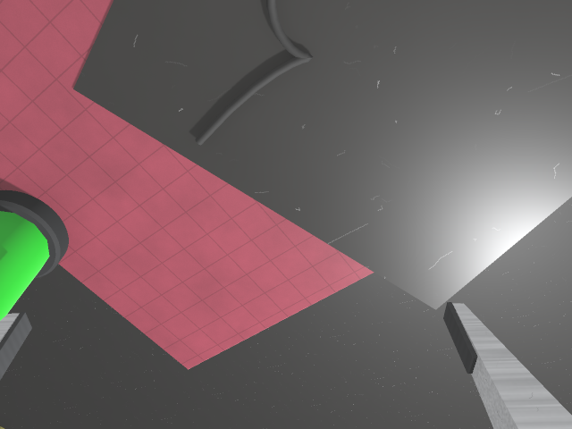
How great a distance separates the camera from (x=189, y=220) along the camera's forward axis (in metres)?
0.427

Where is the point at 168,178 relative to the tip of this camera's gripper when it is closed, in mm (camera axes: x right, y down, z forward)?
(-95, -55, 302)

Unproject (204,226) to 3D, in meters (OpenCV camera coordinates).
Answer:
(-0.078, 0.012, 0.431)

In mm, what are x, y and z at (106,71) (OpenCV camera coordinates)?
(-141, -113, 354)

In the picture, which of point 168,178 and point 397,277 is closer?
point 168,178

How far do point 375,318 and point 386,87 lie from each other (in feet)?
3.918

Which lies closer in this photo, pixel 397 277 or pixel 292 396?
pixel 397 277

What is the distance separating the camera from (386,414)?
170.3 centimetres

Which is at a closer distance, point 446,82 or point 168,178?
point 446,82

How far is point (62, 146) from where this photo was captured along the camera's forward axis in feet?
1.279

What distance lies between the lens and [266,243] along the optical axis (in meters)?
0.440

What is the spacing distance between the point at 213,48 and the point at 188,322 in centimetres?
29.4

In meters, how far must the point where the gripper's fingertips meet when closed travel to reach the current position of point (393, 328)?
1.458

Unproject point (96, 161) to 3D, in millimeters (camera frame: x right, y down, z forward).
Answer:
(-167, -47, 397)

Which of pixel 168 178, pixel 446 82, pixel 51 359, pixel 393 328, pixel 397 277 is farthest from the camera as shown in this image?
pixel 51 359

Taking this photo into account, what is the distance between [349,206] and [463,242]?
119mm

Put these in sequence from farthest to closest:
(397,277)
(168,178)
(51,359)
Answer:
1. (51,359)
2. (397,277)
3. (168,178)

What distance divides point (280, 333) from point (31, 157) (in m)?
1.201

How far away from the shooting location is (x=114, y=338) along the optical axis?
1517mm

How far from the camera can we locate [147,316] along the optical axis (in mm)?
493

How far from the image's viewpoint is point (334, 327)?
1.472 metres

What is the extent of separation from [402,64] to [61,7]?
0.260m

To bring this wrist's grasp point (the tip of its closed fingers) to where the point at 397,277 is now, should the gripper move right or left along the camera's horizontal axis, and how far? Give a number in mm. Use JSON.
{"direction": "right", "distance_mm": 124}

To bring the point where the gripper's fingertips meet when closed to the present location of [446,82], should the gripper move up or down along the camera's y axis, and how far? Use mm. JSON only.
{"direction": "up", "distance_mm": 127}

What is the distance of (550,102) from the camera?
361 mm

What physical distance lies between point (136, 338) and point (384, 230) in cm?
130.5

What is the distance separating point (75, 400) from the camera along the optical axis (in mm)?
1695
